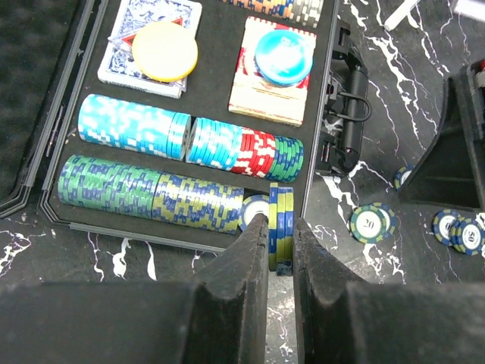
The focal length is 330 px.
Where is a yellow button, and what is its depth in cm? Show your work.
Position in the image: (165, 47)
Endpoints: (132, 51), (197, 51)
Size in the image = 197 - 132 = 65 px
Physical size ≈ 5.0 cm
Distance from the camera = focal length × physical size / size in the image = 330 × 5.0 / 65 = 25.4 cm
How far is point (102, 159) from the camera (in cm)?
25.3
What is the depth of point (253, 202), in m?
0.292
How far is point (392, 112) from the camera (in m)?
0.376
